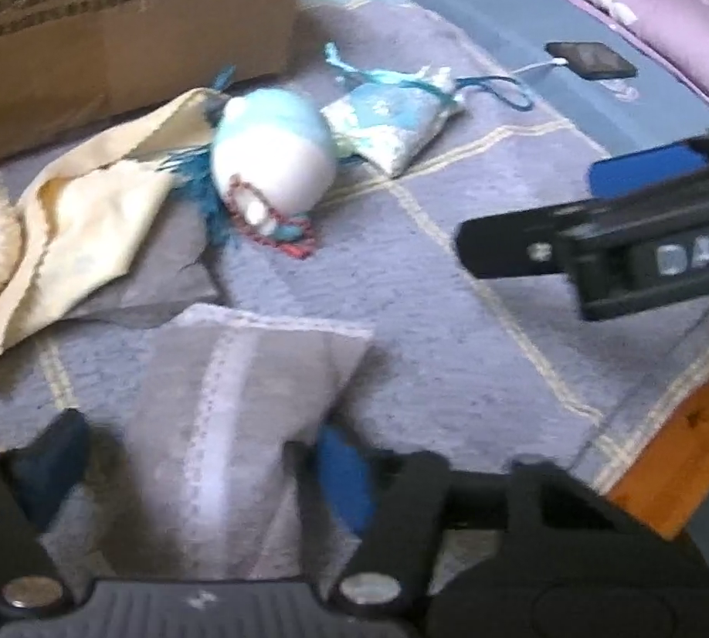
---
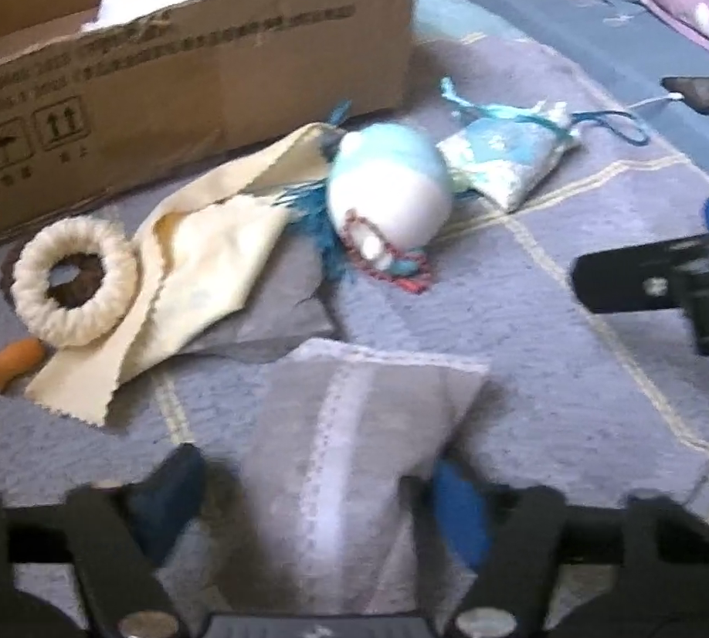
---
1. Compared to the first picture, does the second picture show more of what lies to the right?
No
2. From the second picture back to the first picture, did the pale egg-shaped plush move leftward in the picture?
Yes
